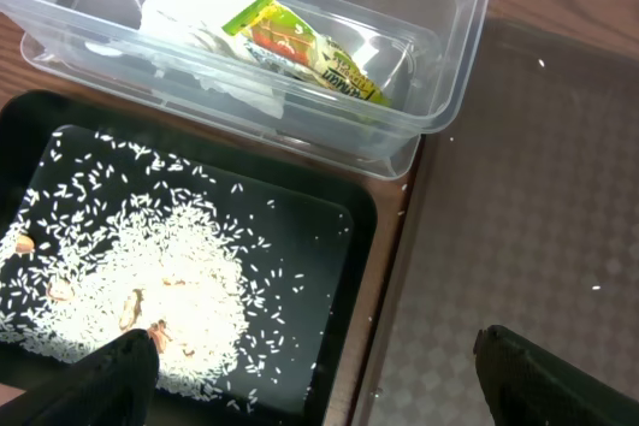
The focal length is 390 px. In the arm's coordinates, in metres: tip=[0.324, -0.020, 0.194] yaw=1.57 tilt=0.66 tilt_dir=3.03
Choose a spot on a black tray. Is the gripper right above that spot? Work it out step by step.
Black tray: pixel (330, 205)
Going straight down, the gripper lands at: (289, 308)
Gap right in the image ≈ 0.031 m
Gap up in the image ≈ 0.080 m
Image right, in the arm's axes = (cos(yaw), sin(yaw)) = (cos(1.57), sin(1.57)) = (0.001, 1.000)
Image up, in the arm's axes = (-sin(yaw), cos(yaw)) = (-1.000, 0.001)
Move = gap right × image right + gap up × image up = 0.031 × (0.001, 1.000) + 0.080 × (-1.000, 0.001) = (-0.080, 0.031) m
Target = tip + move = (0.324, -0.020) + (-0.080, 0.031) = (0.244, 0.011) m
Length of the move = √((-0.080)² + 0.031²) = 0.086 m
Lined up (within 0.02 m)? 0.086 ≥ 0.02, so no
